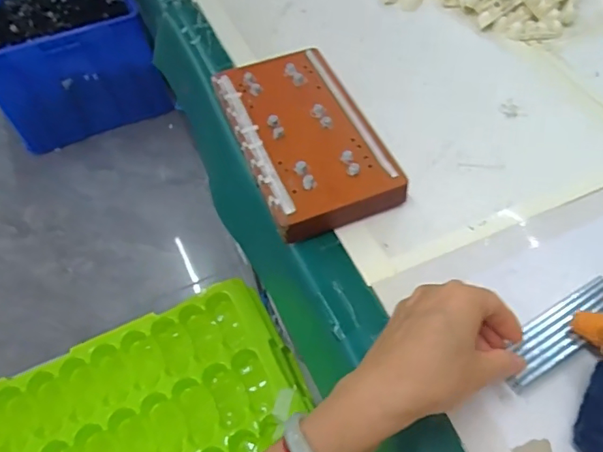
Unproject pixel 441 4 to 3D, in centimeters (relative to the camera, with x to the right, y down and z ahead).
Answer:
(18.1, -28.4, 65.8)

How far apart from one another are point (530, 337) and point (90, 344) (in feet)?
1.426

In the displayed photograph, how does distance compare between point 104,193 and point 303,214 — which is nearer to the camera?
point 303,214

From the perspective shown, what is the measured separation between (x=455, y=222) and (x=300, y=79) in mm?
216

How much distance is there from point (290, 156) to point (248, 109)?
81 millimetres

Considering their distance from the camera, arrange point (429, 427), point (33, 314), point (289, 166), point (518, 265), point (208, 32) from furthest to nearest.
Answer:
point (33, 314) → point (208, 32) → point (289, 166) → point (518, 265) → point (429, 427)

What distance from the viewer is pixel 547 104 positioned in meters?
0.524

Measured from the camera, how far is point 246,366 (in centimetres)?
53.1

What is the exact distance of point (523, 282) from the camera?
0.390 metres

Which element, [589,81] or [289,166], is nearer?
[289,166]

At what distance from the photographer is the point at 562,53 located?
0.580m

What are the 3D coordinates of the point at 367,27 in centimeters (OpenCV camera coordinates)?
(8.5, -25.1, 65.5)

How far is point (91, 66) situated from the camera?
5.850 feet

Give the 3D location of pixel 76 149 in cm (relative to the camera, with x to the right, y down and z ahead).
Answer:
(-76.1, -26.2, 187.7)

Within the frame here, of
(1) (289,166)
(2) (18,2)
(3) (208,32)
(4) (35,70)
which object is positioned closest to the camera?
(1) (289,166)

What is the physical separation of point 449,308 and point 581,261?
0.585ft

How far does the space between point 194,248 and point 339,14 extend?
1.156 meters

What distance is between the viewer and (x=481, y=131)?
50.8 cm

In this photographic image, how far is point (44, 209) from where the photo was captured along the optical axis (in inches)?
69.06

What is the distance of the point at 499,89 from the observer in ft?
1.781

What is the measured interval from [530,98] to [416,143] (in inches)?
5.69

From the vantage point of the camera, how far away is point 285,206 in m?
0.426

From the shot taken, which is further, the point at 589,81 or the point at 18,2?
the point at 18,2
